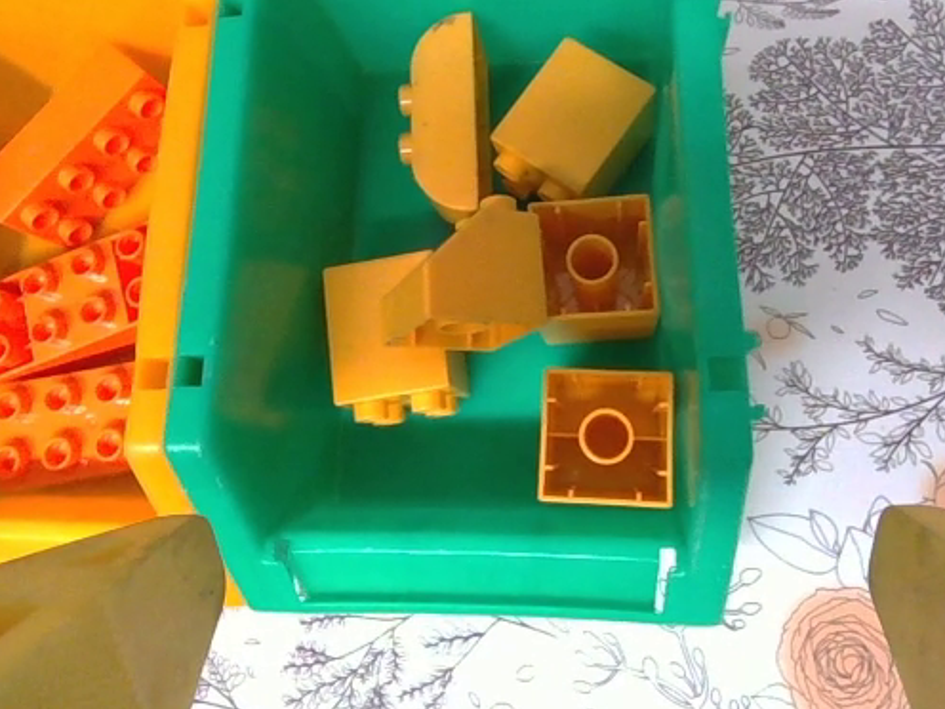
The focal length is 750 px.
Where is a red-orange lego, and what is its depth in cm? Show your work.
Position in the image: (63, 172)
Endpoints: (13, 227), (151, 77)
Size in pixels = √((151 - 13)² + (227 - 77)²) = 204 px
Physical size ≈ 6.3 cm
Distance from the camera = focal length × physical size / size in pixels = 750 × 6.3 / 204 = 23.2 cm
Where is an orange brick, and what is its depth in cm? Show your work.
Position in the image: (60, 425)
Endpoints: (54, 375), (71, 478)
Size in pixels = √((71 - 54)² + (478 - 375)²) = 104 px
Physical size ≈ 3.1 cm
Distance from the camera = focal length × physical size / size in pixels = 750 × 3.1 / 104 = 22.4 cm
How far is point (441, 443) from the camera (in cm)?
22.2
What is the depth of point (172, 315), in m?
0.164
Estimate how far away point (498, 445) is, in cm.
22.1
